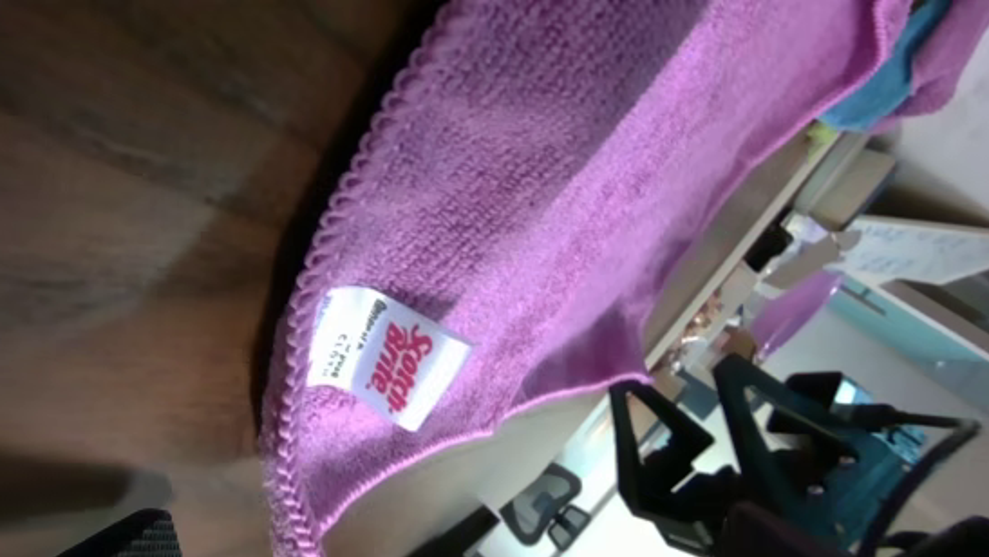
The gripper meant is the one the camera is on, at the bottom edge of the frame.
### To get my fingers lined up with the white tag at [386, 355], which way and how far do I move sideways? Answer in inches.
Best guess: 0.3 in left.

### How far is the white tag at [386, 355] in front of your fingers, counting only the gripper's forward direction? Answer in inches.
About 0.8 in.

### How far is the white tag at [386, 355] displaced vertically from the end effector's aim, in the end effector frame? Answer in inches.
Nudge it 0.9 in up.

